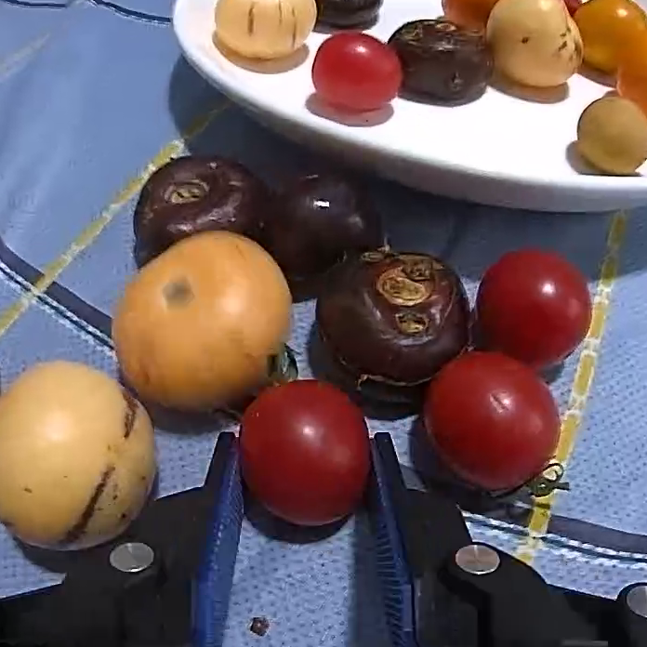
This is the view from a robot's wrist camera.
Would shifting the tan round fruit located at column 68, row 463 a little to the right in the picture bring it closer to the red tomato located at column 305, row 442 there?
Yes
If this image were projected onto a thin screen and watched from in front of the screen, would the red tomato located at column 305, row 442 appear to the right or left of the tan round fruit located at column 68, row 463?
Right
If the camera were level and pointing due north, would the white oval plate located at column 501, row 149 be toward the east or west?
East
